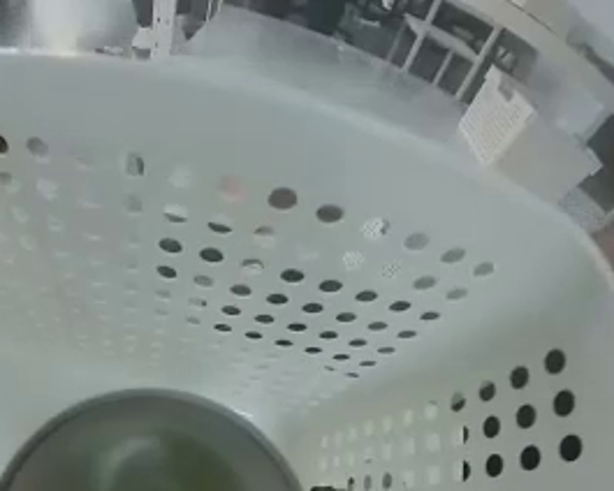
The camera sees the basket near [117, 253] at a depth of 132 millimeters.
The z-distance from the camera to the surface at [228, 202] is 120 millimeters.
Between the surface at [121, 242] and the surface at [151, 290], the one lying at greater depth is the surface at [151, 290].
